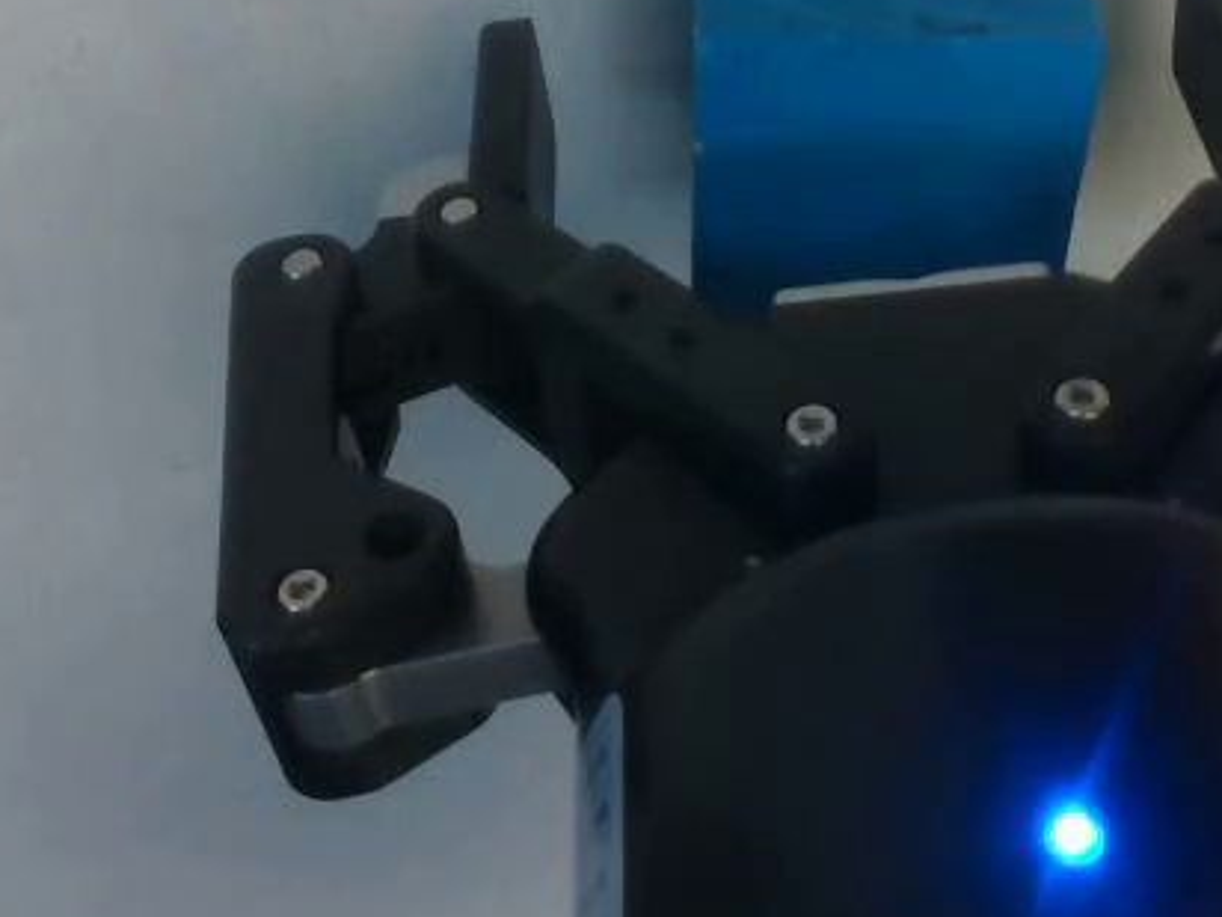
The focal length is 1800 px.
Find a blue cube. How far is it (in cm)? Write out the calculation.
Pixel: (894, 13)
Edges: (695, 81), (1098, 81)
Apparent size = 1098 - 695 = 403 px
Physical size ≈ 4.8 cm
Depth = focal length * physical size / apparent size = 1800 * 4.8 / 403 = 21.4 cm
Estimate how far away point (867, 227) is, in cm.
22.8
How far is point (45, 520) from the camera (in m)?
0.340
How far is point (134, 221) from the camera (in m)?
0.294
